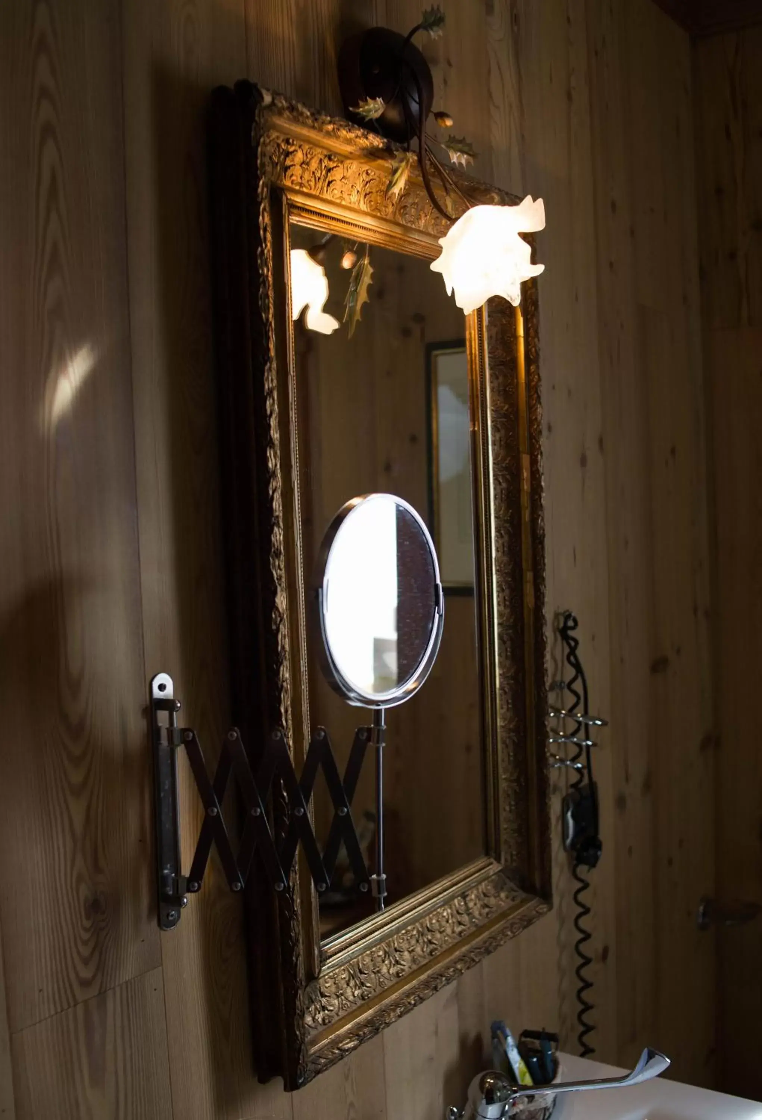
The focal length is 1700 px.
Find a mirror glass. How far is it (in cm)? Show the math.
Pixel: (421, 459)
Endpoints: (365, 246), (415, 890)
Size in the image = sqrt((415 - 365)^2 + (890 - 246)^2) = 646 px
Physical size: about 59.3 cm
Distance from the camera = focal length * physical size / size in the image = 1700 * 59.3 / 646 = 156.1 cm
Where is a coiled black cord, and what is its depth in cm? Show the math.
Pixel: (575, 785)
Endpoints: (568, 610), (585, 1054)
Size in the image = sqrt((585 - 568)^2 + (1054 - 610)^2) = 444 px
Physical size: about 50.8 cm
Distance from the camera = focal length * physical size / size in the image = 1700 * 50.8 / 444 = 194.5 cm
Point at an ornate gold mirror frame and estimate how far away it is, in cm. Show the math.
Pixel: (271, 580)
Endpoints: (325, 117), (405, 1010)
Size in the image = sqrt((405 - 325)^2 + (1010 - 117)^2) = 897 px
Physical size: about 76.4 cm
Distance from the camera = focal length * physical size / size in the image = 1700 * 76.4 / 897 = 144.8 cm
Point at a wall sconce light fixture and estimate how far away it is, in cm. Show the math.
Pixel: (404, 118)
Endpoints: (364, 33), (516, 306)
Size in the image = sqrt((516 - 364)^2 + (306 - 33)^2) = 312 px
Physical size: about 28.3 cm
Distance from the camera = focal length * physical size / size in the image = 1700 * 28.3 / 312 = 154.2 cm
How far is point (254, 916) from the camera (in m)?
1.391
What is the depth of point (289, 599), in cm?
140.4
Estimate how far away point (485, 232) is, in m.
1.585
